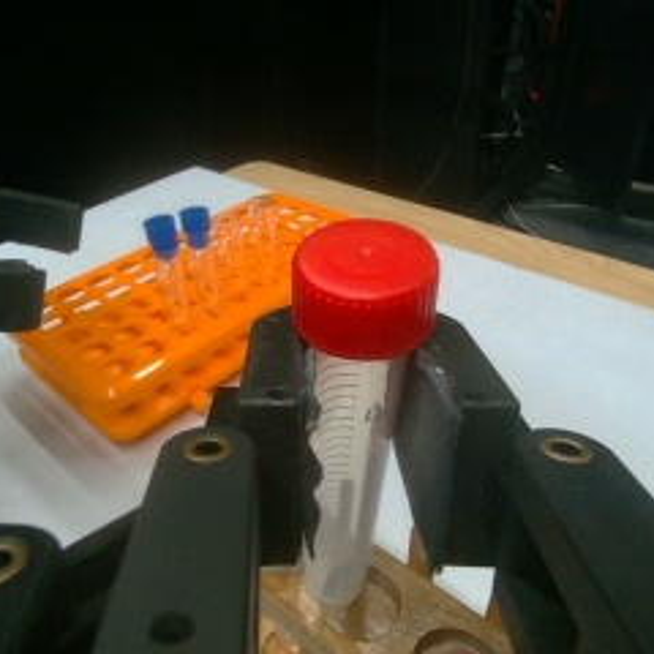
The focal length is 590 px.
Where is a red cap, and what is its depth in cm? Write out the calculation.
Position in the image: (363, 292)
Opposite edges: (292, 288), (437, 288)
Size in the image = 437 - 292 = 145 px
Physical size ≈ 1.8 cm
Depth = focal length · physical size / size in the image = 590 · 1.8 / 145 = 7.3 cm
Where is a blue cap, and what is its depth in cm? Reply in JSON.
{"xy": [194, 213], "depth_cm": 31.6}
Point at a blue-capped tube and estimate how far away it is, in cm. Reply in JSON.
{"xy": [159, 224], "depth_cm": 30.4}
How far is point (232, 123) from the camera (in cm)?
160.7
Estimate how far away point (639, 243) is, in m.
1.703
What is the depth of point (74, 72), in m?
1.178
